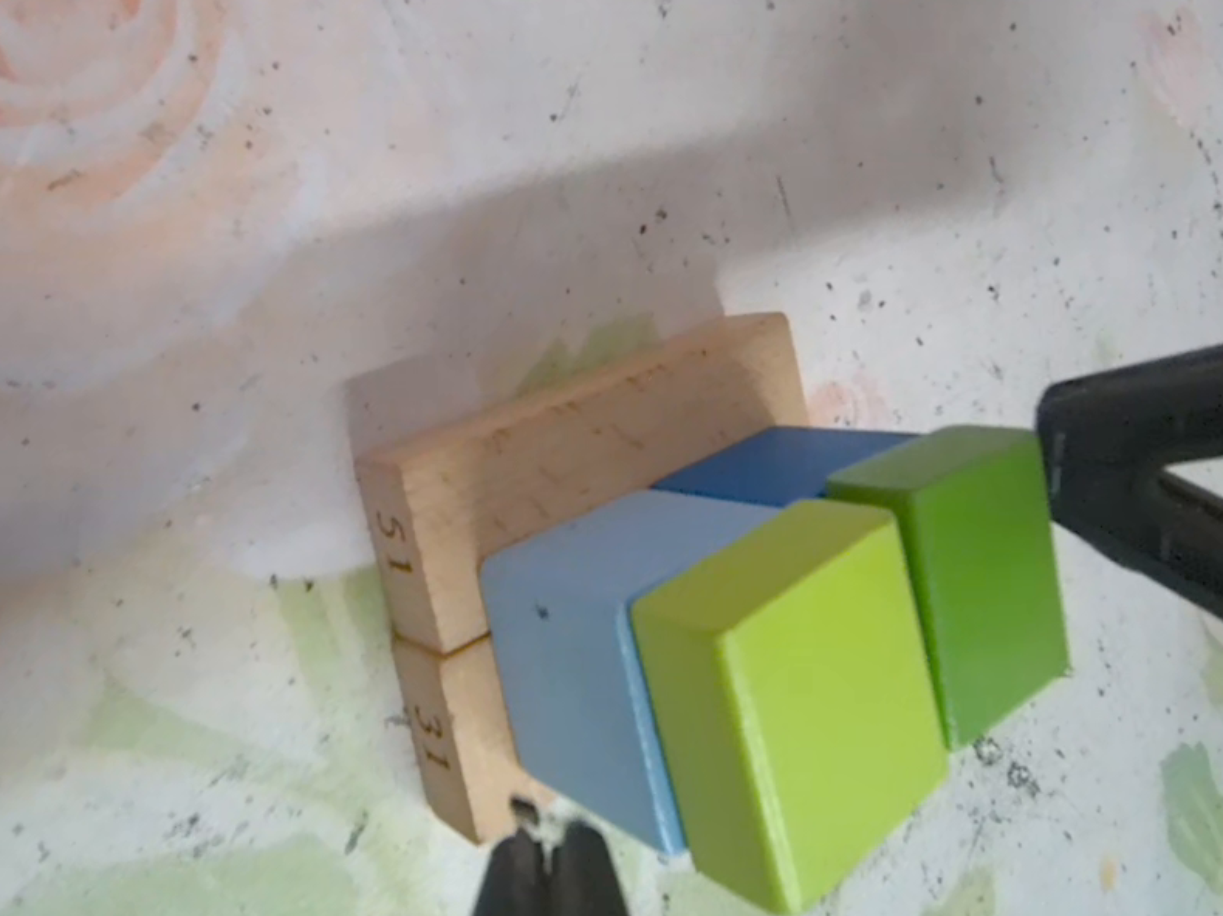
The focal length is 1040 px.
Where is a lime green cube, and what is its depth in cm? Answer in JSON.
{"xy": [781, 638], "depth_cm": 10.7}
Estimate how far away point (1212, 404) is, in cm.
13.1
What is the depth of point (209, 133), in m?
0.137
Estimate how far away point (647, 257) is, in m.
0.177
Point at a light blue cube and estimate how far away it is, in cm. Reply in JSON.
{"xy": [564, 581], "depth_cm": 12.5}
